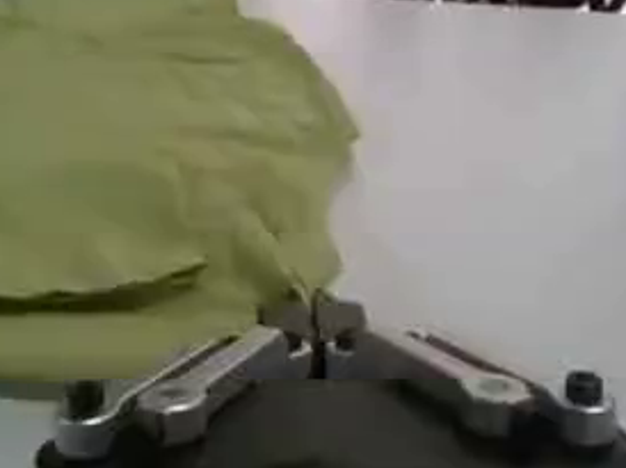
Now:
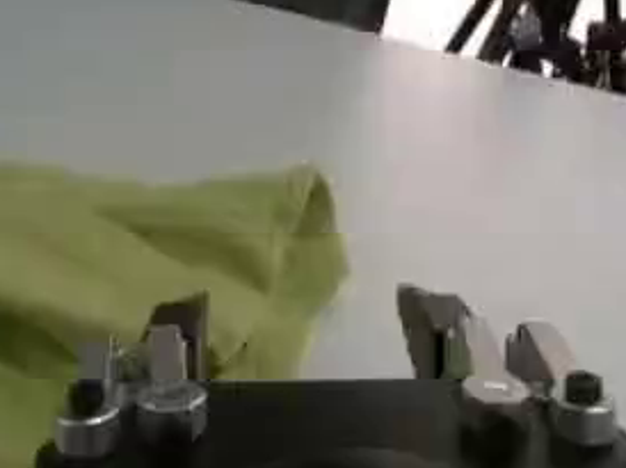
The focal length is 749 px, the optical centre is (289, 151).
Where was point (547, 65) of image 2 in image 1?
out of view
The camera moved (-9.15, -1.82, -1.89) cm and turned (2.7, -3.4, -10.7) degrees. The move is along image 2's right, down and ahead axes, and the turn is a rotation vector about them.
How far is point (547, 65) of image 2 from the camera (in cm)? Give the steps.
In image 1: out of view, so can't triangulate
Depth ~ 109.0 cm
